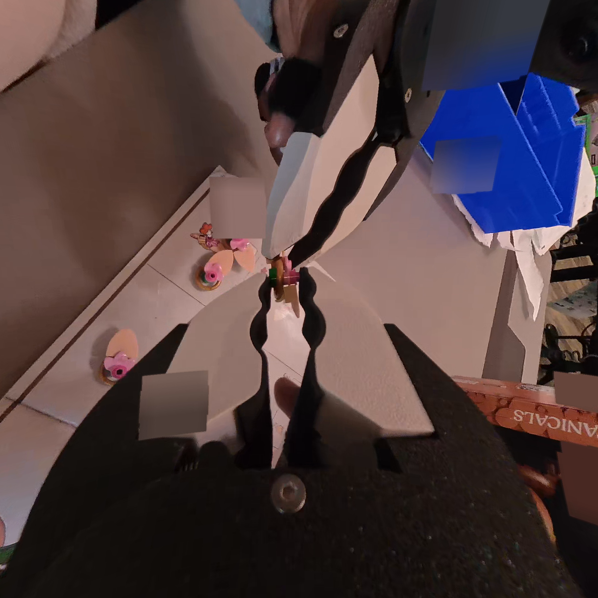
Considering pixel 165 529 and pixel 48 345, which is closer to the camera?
pixel 165 529

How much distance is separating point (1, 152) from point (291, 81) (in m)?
0.164

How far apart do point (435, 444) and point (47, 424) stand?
0.194 meters

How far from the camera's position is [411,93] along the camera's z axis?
5.60 inches

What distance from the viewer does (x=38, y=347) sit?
0.154m

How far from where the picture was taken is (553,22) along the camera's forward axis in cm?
11.4

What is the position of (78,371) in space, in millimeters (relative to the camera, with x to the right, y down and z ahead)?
(-129, 42, 162)

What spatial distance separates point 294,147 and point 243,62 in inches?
7.61

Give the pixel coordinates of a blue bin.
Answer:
(501,160)

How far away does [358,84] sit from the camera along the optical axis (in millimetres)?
117

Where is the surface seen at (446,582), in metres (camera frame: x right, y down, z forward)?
(0.021, 0.040, 0.041)

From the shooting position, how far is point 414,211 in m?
0.372

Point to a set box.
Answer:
(538, 420)

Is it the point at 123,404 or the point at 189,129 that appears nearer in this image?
the point at 123,404

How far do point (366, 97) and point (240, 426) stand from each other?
5.45 inches

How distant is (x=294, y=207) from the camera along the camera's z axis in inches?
4.96

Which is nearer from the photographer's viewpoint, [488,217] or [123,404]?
[123,404]

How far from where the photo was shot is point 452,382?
0.250 feet

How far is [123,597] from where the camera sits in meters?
0.038
